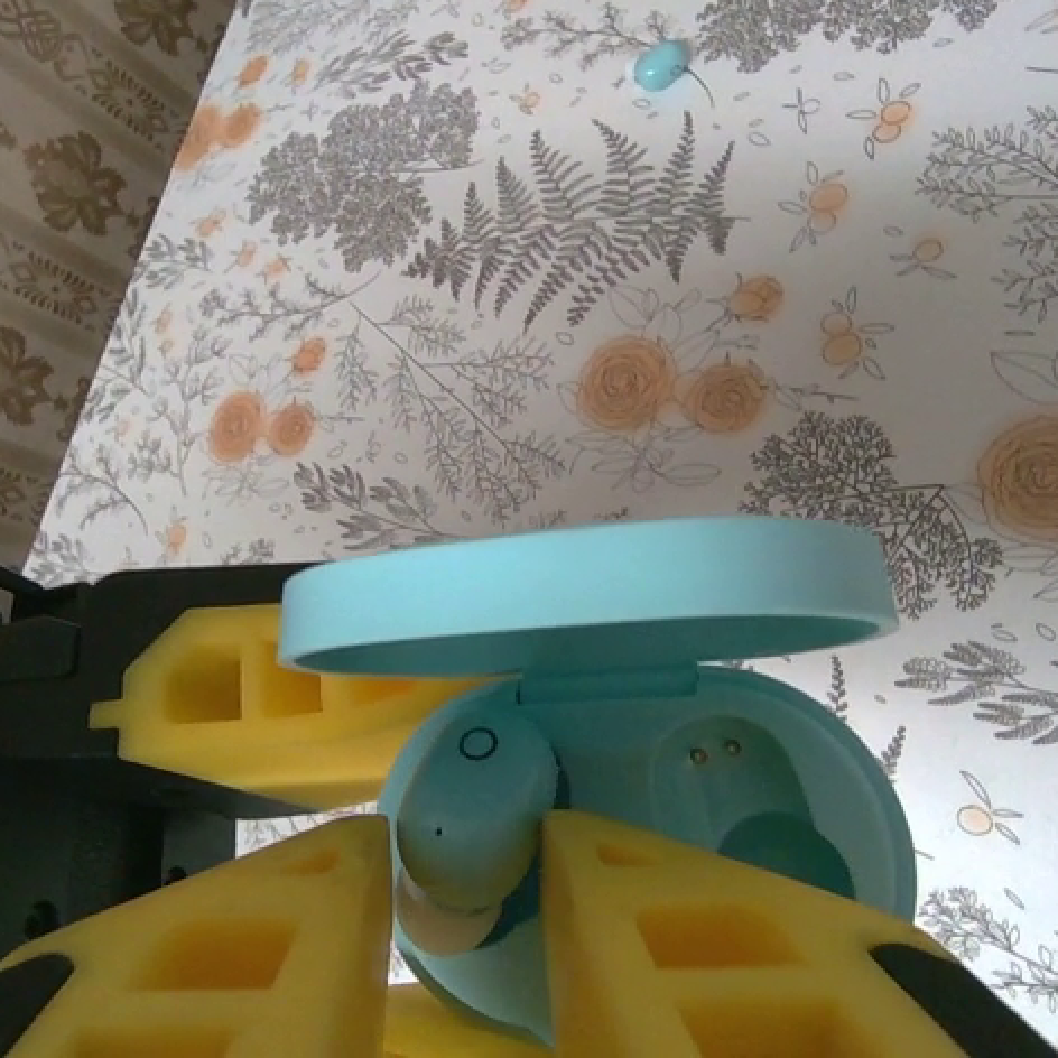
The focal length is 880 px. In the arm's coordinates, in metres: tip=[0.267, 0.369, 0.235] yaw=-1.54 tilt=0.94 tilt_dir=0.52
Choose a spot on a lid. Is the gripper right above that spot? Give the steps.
Lid: pixel (704, 588)
Where the gripper would land: (465, 852)
Offset right in the image: about 0.036 m
Offset up in the image: about 0.018 m
Image right, in the arm's axes = (cos(yaw), sin(yaw)) = (cos(-1.54), sin(-1.54)) = (0.031, -1.000)
Image up, in the arm's axes = (-sin(yaw), cos(yaw)) = (1.000, 0.031)
Move = offset right * image right + offset up * image up = 0.036 * (0.031, -1.000) + 0.018 * (1.000, 0.031) = (0.019, -0.035) m
New position = tip + move = (0.267, 0.369) + (0.019, -0.035) = (0.286, 0.334) m
Length of the move = sqrt(0.019^2 + (-0.035)^2) = 0.040 m
Lined up (within 0.02 m)? 0.040 >= 0.02, so no
